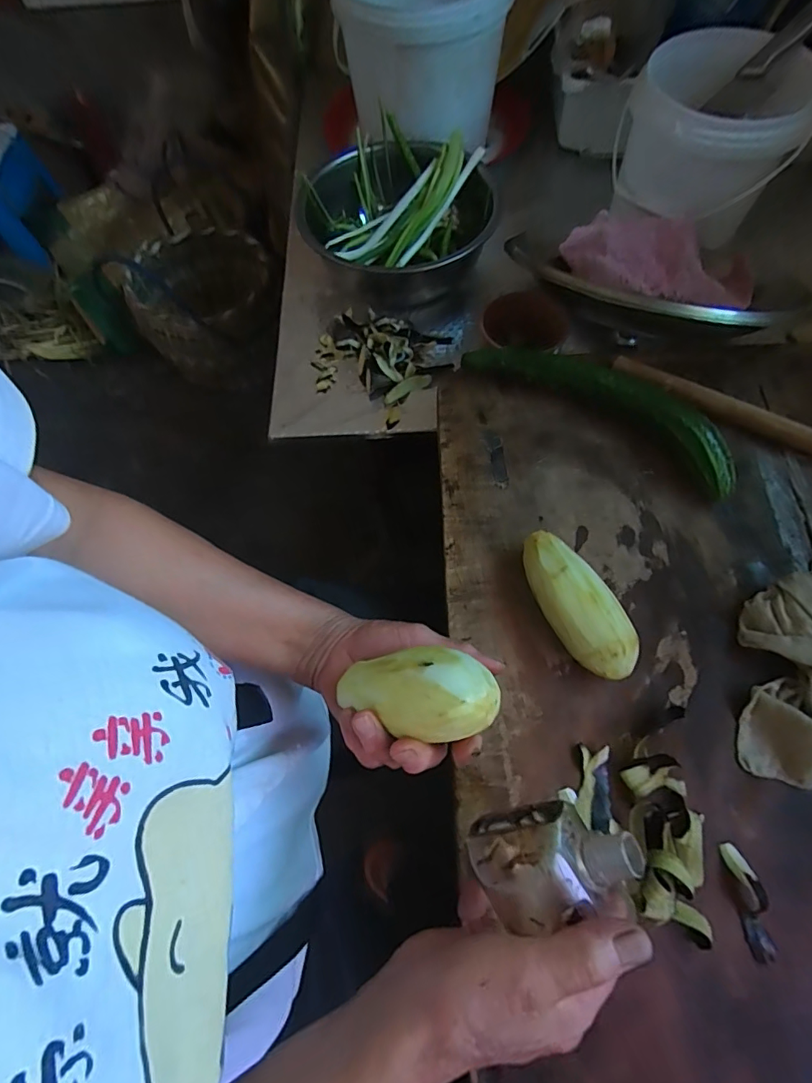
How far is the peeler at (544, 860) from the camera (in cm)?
24.1
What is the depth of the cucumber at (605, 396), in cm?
45.7
